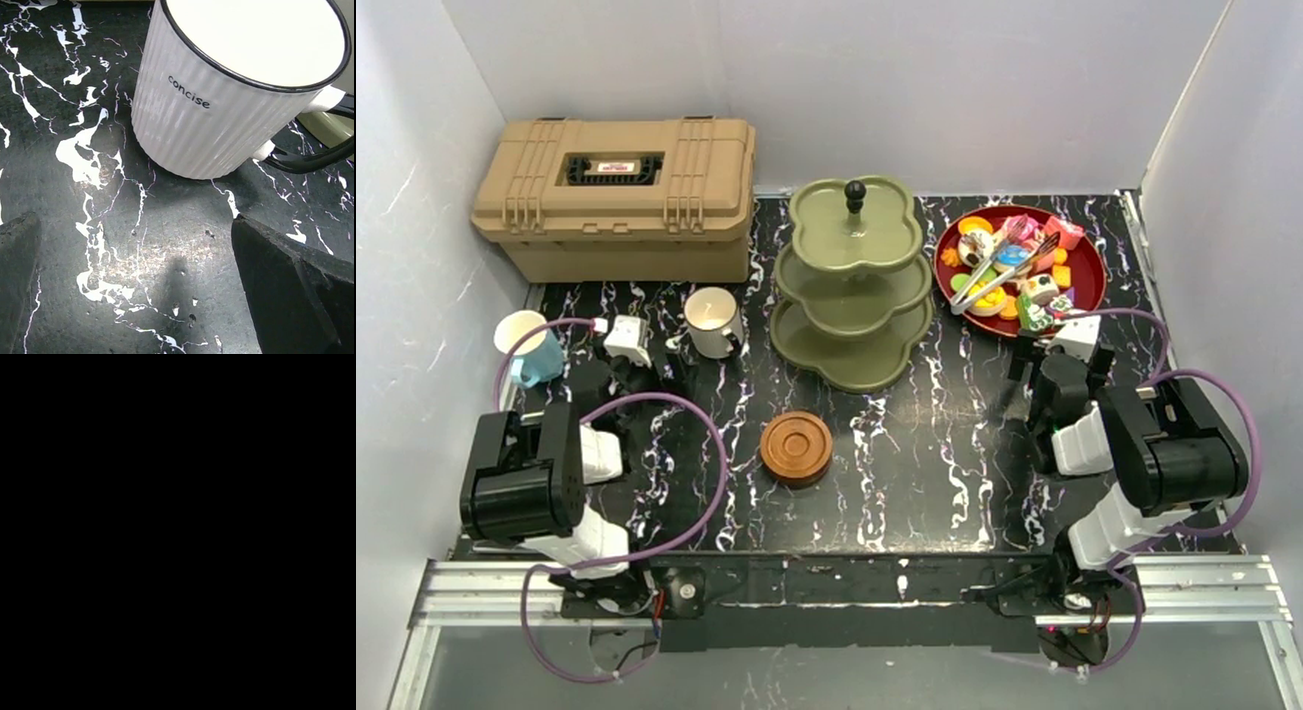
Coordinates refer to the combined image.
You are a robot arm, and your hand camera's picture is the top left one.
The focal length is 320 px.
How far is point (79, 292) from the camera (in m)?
0.168
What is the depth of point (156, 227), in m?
0.190
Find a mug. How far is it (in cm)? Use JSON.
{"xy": [233, 96], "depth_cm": 12.8}
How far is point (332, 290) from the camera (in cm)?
7.3
